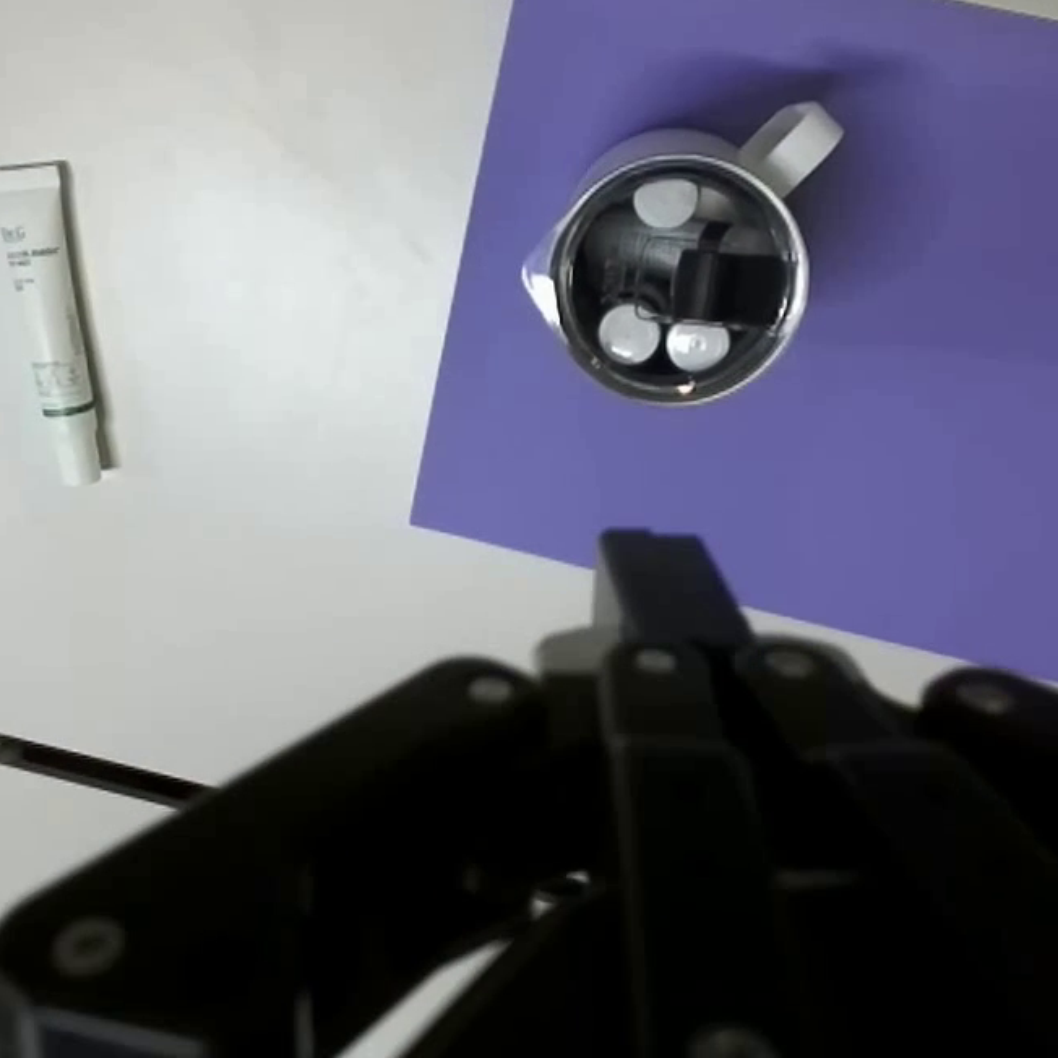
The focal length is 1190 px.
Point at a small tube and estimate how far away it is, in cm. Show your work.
Position in the image: (49, 312)
Edge pixels: (22, 167), (71, 483)
Apparent span = sqrt((71 - 22)^2 + (483 - 167)^2) = 320 px
Physical span: about 14.1 cm
Depth = focal length * physical span / apparent span = 1190 * 14.1 / 320 = 52.4 cm
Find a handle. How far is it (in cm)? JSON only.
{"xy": [795, 146], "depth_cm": 38.9}
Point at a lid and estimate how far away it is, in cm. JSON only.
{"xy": [682, 278], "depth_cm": 39.9}
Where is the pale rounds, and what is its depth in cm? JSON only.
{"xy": [664, 202], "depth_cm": 39.4}
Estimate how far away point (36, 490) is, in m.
0.579
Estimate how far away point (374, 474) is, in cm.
54.7
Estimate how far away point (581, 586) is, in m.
0.551
